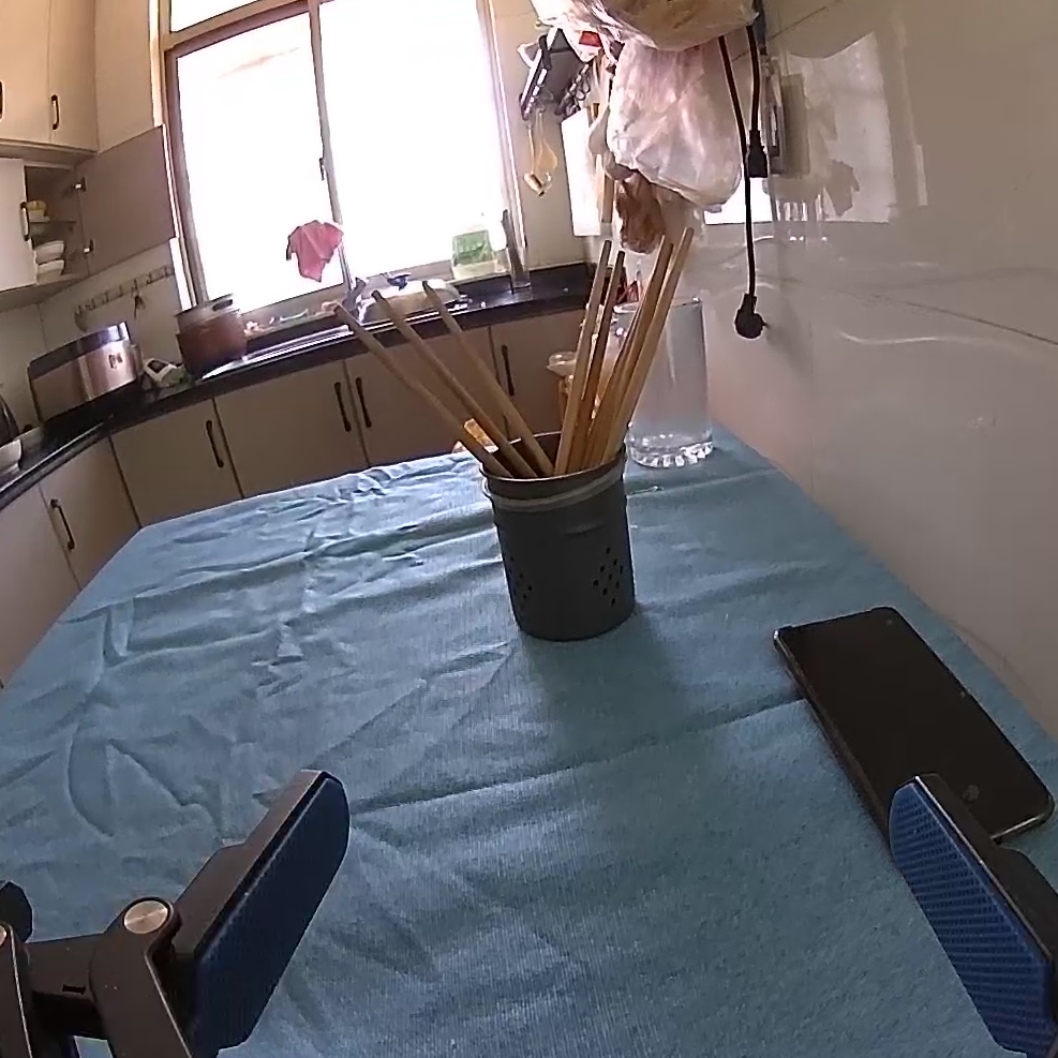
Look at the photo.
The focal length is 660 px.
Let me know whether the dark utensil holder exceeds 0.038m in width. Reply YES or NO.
YES

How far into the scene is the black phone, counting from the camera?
about 0.280m

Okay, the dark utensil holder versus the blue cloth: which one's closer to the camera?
the blue cloth

